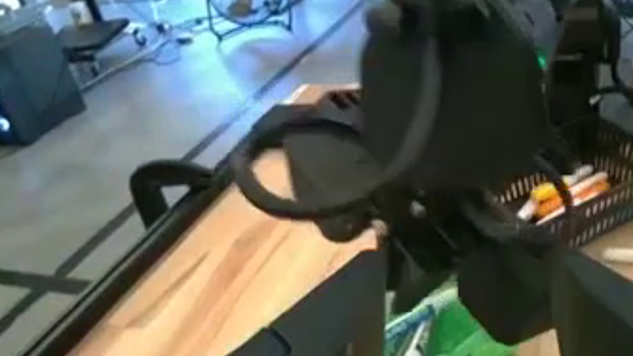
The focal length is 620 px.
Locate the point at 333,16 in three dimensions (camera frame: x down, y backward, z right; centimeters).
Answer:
(-116.2, -446.7, 13.3)

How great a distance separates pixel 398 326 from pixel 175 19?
486.7 cm

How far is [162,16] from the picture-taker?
5024 mm

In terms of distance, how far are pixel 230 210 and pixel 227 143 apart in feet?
7.639

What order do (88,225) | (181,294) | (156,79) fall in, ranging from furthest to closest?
1. (156,79)
2. (88,225)
3. (181,294)

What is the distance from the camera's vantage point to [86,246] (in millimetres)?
2439

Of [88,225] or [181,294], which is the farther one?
[88,225]

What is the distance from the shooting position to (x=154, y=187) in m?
0.703

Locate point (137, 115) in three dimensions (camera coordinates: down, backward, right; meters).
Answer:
(-0.343, -3.562, -0.958)

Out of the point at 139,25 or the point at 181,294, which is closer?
the point at 181,294

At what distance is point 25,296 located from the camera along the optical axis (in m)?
2.251

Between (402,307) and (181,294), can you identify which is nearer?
(402,307)

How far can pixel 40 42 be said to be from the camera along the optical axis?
3.574 m

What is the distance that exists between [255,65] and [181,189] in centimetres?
322.1

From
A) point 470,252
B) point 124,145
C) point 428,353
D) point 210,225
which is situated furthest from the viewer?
point 124,145

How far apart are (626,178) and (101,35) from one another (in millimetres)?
4222

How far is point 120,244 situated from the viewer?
2.389 meters

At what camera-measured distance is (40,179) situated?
121.85 inches

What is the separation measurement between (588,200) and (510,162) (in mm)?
282

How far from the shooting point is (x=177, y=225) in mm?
640

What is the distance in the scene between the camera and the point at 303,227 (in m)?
0.598

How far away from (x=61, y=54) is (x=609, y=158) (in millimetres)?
3653

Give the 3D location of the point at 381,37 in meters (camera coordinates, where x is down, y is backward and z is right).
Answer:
(-0.044, -0.194, 0.021)
